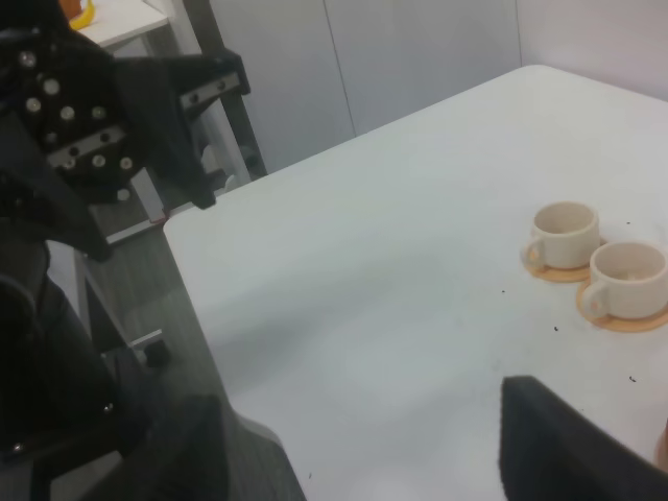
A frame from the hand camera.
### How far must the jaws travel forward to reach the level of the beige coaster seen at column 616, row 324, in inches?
approx. 11.8 in

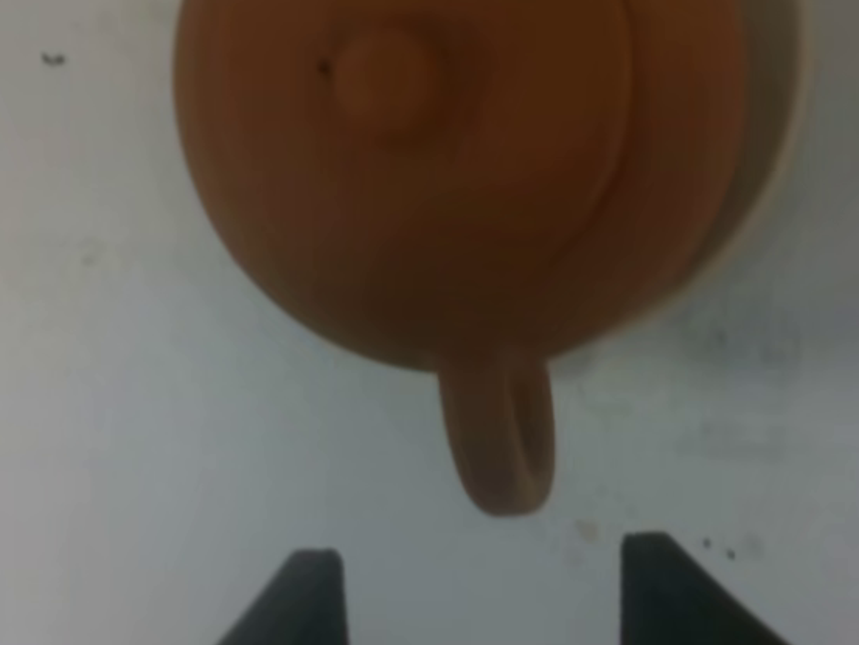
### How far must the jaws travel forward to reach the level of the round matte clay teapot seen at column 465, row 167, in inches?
approx. 1.0 in

